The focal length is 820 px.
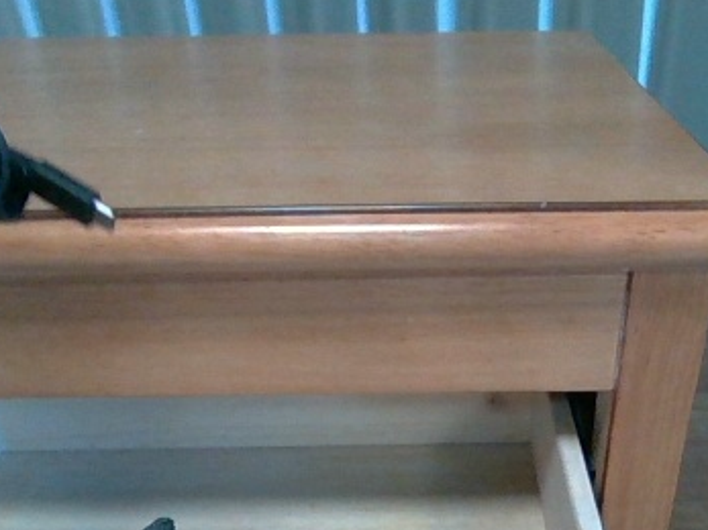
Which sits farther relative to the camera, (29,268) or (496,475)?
(496,475)

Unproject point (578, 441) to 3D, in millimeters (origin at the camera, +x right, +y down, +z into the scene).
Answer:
(109, 85, 379)

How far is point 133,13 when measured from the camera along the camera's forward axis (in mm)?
1344

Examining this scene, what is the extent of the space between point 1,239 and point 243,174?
100mm

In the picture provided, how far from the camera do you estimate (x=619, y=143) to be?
38.7cm

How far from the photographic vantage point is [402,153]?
1.259 feet

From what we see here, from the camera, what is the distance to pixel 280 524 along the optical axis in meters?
0.438

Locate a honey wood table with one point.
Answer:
[329,115]

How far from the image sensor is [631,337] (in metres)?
0.341

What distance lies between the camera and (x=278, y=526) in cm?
43.8

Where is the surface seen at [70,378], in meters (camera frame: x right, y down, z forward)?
(-0.126, 0.051, 0.372)

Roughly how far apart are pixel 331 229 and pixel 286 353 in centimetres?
6.7

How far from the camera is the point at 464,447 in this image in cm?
48.5

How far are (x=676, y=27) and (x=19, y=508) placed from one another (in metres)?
1.227

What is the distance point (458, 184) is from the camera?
0.343 meters

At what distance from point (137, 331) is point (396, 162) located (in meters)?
0.136

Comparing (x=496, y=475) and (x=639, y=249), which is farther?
(x=496, y=475)
